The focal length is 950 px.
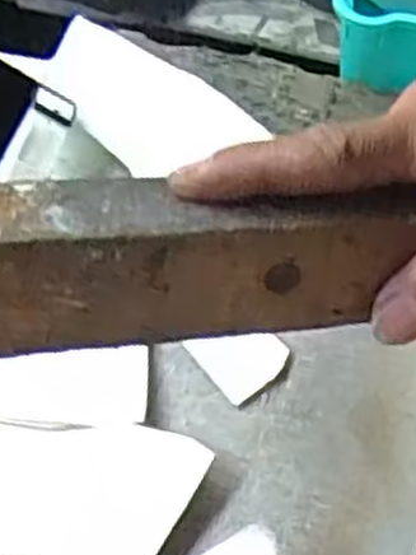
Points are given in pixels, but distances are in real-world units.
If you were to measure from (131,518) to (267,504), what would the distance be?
65 mm

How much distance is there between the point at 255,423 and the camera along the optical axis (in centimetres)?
47.6

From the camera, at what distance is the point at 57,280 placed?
0.897 feet

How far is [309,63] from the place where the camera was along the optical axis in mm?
726

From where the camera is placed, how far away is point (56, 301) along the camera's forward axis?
0.277 meters

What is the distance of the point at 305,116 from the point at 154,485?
26.1 cm

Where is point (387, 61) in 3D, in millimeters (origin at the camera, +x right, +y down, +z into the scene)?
(112, -134, 586)

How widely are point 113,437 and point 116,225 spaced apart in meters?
0.213

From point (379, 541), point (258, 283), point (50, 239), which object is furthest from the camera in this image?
point (379, 541)

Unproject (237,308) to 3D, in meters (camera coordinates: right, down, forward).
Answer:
(0.009, 0.010, 0.299)

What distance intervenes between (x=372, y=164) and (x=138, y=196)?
7.6 cm

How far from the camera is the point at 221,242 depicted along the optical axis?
28.3cm

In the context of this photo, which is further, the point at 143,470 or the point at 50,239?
the point at 143,470

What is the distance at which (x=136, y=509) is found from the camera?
1.474 feet

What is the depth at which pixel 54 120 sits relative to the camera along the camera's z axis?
0.523 m

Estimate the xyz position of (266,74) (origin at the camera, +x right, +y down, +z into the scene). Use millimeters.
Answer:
(38, -130, 611)

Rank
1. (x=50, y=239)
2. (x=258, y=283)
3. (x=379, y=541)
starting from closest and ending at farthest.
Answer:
(x=50, y=239) → (x=258, y=283) → (x=379, y=541)

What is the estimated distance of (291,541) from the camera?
0.446 meters

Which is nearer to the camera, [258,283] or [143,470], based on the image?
[258,283]

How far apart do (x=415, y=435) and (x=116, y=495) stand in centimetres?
14.9

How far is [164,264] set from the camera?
28.1 centimetres

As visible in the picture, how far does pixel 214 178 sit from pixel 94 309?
53 mm
